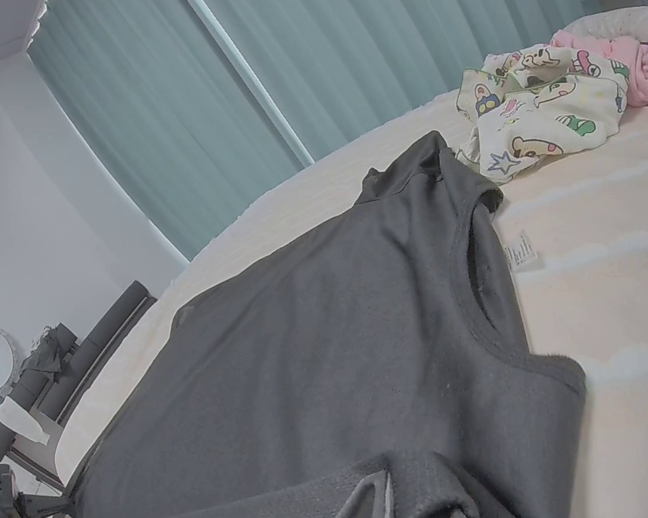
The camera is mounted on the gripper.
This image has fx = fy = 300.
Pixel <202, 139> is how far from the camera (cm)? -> It's 191 cm away.
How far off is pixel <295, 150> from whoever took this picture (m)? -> Approximately 1.79 m.
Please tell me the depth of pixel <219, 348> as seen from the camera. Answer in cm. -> The depth is 32 cm.
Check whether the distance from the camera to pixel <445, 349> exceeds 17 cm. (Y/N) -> N
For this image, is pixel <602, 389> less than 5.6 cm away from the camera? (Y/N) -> N
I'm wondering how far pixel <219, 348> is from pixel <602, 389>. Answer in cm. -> Approximately 33 cm.
